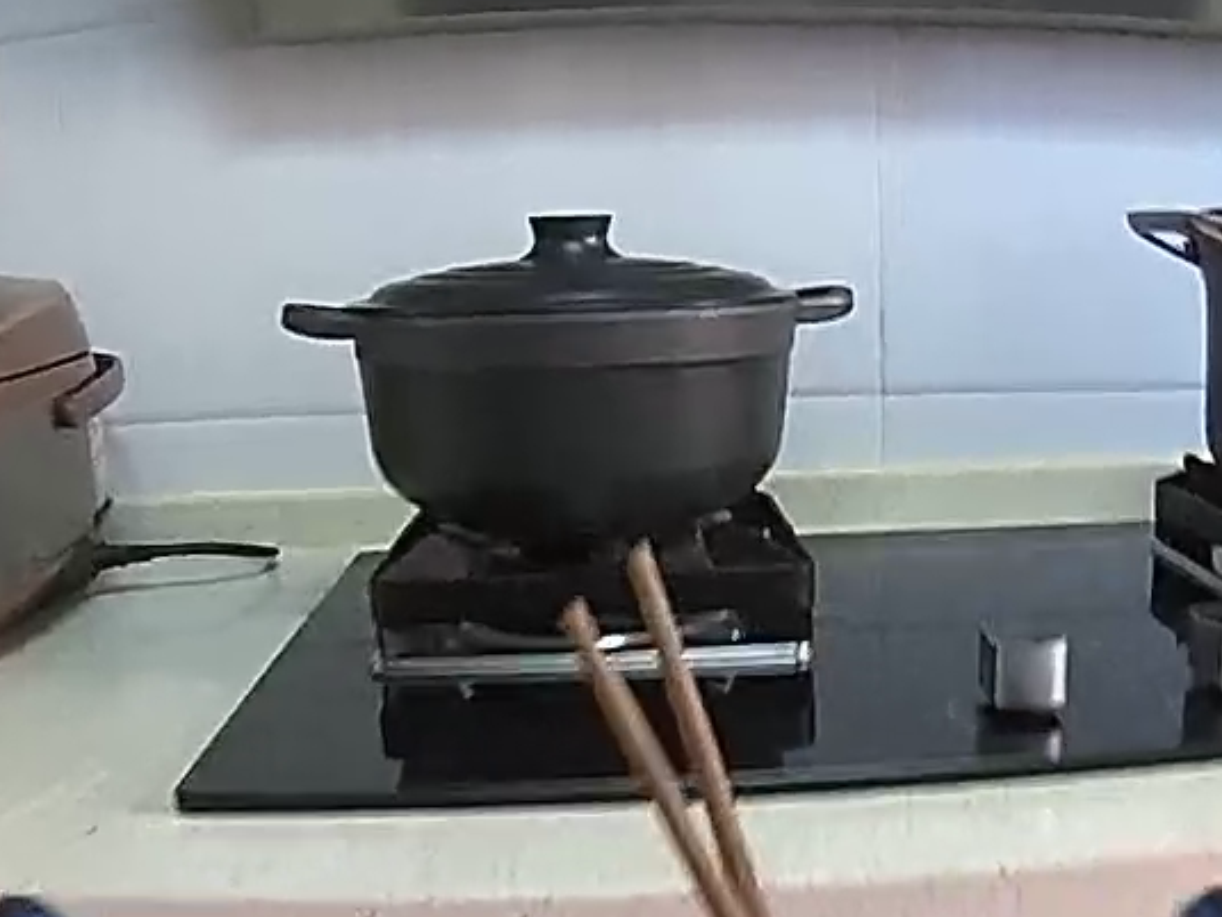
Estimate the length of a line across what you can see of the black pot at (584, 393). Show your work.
True size ≈ 26.2 cm
Edges: (292, 303), (781, 444)
Size in the image = sqrt((781 - 292)^2 + (444 - 303)^2) = 509 px
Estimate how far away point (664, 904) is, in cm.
45.3
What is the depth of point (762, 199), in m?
1.007
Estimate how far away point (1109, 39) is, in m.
0.988
